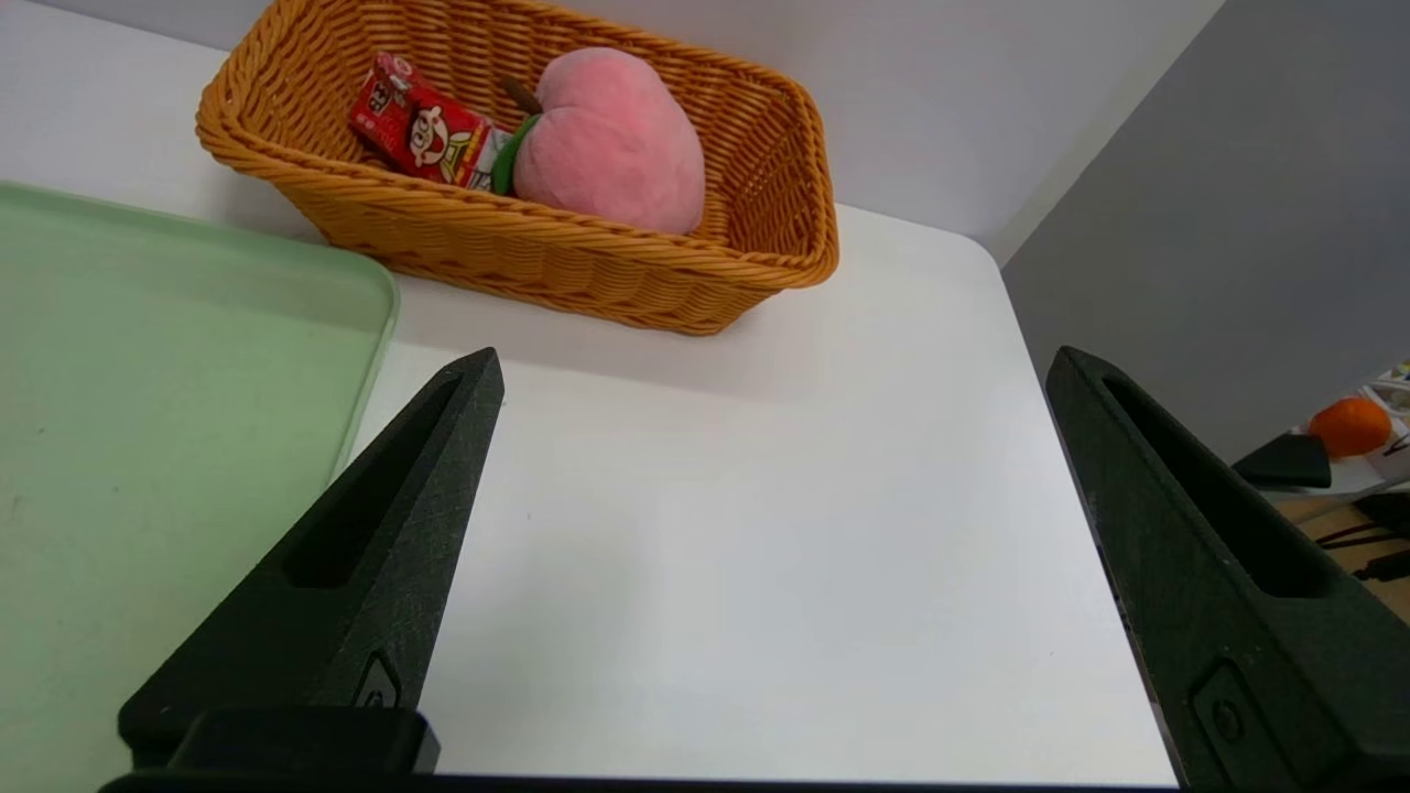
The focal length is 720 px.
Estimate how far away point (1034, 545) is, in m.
0.398
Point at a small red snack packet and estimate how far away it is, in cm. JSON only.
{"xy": [437, 139], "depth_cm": 37.3}
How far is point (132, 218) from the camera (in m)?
0.346
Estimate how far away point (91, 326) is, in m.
0.314
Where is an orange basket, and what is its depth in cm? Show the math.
Pixel: (516, 249)
Opposite edges: (215, 78), (835, 223)
Size in the image = sqrt((835 - 215)^2 + (223 - 78)^2) = 637 px
Actual size ≈ 29.3 cm
Distance from the camera = focal length * actual size / size in the image = 720 * 29.3 / 637 = 33.1 cm
